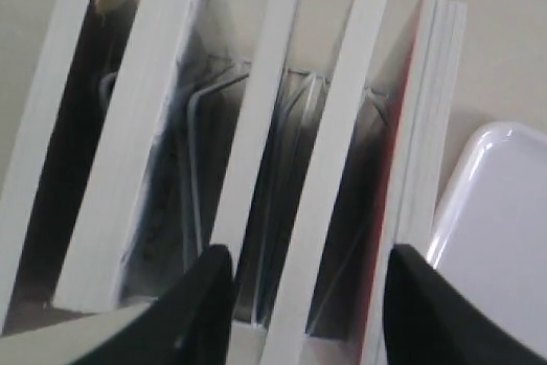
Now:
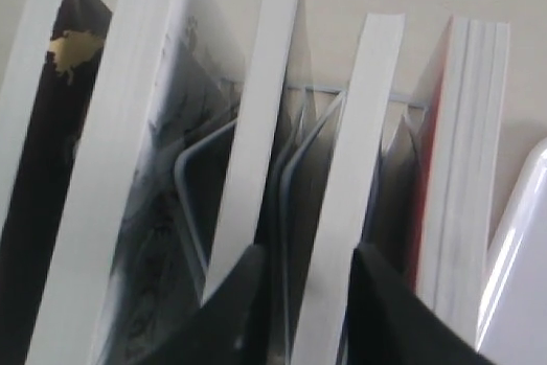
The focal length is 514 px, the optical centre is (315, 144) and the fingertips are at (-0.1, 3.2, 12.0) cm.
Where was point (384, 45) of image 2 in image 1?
[370, 14]
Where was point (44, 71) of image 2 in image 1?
[87, 11]
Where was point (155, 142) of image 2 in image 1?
[178, 80]
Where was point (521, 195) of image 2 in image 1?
[460, 174]
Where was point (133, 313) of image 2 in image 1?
[151, 220]
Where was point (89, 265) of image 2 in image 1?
[120, 186]
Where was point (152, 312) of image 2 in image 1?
[161, 226]
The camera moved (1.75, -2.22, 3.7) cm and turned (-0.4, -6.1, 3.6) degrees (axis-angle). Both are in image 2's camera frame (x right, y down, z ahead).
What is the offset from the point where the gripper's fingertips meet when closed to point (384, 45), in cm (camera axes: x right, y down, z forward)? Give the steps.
Match in image 1: (370, 14)
Lens distortion: small
With the camera's turn undone = (370, 14) rotated by (0.4, 6.1, -3.6) degrees = (418, 3)
Parallax in y = 3 − 45 = -42 px
Pixels from centre = 3 − 144 = -141 px
Depth = (focal length × move down − pixels from centre × move ahead) / parallax = (514 × (-2.22) − (-141) × 3.7) / (-42) = (-1141.08 − (-521.7)) / (-42) = -619.38 / (-42) = 14.7 cm
Right of the camera = (x − centre x) × depth / focal length = (384 − 315) × 14.7 / 514 = 2.0 cm
Down from the camera = (y − centre y) × depth / focal length = (45 − 144) × 14.7 / 514 = -2.8 cm
Offset = (right, down, depth) − fingertips = (2.0, -2.8, 14.7) − (-0.1, 3.2, 12.0) = (2.1, -6.0, 2.7) cm
Is that point where the fingertips would close? no
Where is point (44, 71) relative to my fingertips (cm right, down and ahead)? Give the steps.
Match in image 1: (87, 11)
Lens distortion: small
With the camera's turn undone = (87, 11) rotated by (0.4, 6.1, -3.6) degrees = (142, 25)
Parallax in x = 142 − 44 = 98 px
Pixels from centre = 142 − 315 = -173 px
Depth = (focal length × move right − pixels from centre × move ahead) / parallax = (514 × 1.75 − (-173) × 3.7) / 98 = (899.5 − (-640.1)) / 98 = 1539.6 / 98 = 15.7 cm
Right of the camera = (x − centre x) × depth / focal length = (44 − 315) × 15.7 / 514 = -8.3 cm
Down from the camera = (y − centre y) × depth / focal length = (71 − 144) × 15.7 / 514 = -2.2 cm
Offset = (right, down, depth) − fingertips = (-8.3, -2.2, 15.7) − (-0.1, 3.2, 12.0) = (-8.2, -5.4, 3.7) cm
Is that point where the fingertips would close? no
